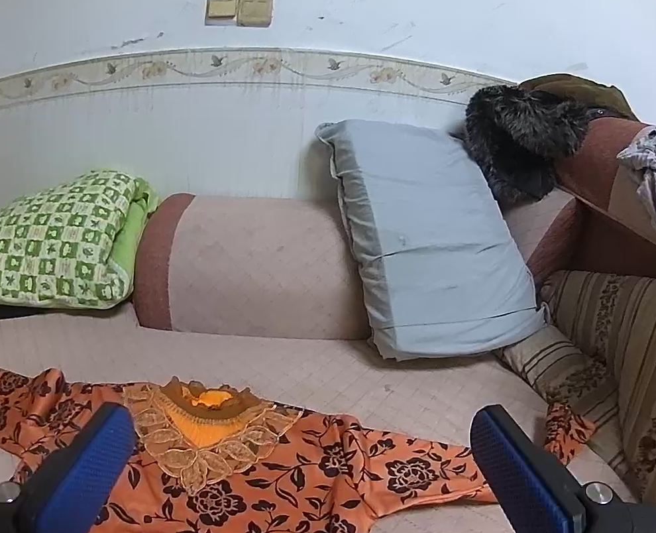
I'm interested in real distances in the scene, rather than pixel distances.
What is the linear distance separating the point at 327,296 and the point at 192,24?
0.768m

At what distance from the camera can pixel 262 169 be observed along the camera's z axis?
1027 millimetres

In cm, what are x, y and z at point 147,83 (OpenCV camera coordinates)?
(-46.5, -48.8, 91.3)

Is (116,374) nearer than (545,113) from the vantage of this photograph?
Yes

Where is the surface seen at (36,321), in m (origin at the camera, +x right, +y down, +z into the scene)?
(-0.619, 0.112, 0.698)

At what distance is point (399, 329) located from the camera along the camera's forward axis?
68.9 centimetres

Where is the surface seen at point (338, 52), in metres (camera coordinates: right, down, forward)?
(0.033, -0.543, 0.928)

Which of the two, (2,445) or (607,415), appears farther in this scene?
(607,415)

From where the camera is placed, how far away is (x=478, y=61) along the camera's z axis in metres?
0.946

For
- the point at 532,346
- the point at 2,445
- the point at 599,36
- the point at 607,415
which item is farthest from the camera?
the point at 599,36

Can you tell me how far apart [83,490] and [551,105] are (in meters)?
1.026

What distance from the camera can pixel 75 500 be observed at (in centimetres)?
6.9

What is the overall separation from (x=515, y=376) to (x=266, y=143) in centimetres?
79.9

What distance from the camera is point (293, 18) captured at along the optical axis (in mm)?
889

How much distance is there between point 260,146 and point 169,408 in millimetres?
695

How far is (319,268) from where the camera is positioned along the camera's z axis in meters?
0.827

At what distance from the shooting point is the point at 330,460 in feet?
1.621

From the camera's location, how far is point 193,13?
0.859 m

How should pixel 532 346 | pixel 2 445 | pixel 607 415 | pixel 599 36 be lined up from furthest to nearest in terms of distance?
pixel 599 36 > pixel 532 346 > pixel 607 415 > pixel 2 445

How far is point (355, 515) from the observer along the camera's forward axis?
0.407 m

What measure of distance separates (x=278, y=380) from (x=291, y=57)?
766 millimetres

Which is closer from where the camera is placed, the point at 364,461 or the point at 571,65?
the point at 364,461
